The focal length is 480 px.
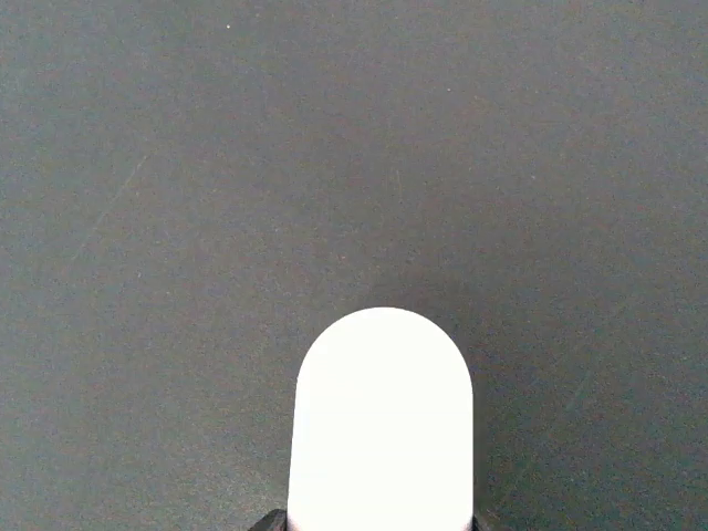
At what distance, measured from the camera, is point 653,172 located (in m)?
0.121

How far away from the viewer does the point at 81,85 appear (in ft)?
0.554

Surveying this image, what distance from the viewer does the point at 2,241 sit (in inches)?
6.21

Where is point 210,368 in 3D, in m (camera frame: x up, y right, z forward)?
(-0.028, -0.039, 0.132)

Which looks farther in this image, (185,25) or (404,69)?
(185,25)

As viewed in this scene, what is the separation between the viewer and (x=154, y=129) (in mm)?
157

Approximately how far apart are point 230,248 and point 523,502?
10.1 cm

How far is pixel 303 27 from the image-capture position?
0.156 meters

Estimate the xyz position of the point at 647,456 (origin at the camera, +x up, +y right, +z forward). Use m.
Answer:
(-0.043, 0.066, 0.105)

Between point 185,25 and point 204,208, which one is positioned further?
point 185,25

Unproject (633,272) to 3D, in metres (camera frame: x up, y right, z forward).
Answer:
(-0.002, 0.069, 0.116)

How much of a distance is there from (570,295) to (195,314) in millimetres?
101

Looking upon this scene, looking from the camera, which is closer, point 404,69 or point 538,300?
point 538,300

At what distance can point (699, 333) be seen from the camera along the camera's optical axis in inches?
4.31

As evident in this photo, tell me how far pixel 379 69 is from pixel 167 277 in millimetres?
89

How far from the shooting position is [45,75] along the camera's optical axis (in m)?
0.174

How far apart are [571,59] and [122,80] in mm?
145

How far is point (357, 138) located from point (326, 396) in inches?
2.97

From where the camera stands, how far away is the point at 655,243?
117 millimetres

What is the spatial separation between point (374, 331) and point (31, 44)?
172 millimetres

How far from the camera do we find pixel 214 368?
5.18 inches

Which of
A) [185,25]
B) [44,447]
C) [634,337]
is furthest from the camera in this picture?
[185,25]

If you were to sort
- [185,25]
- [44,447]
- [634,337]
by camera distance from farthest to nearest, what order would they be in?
1. [185,25]
2. [44,447]
3. [634,337]
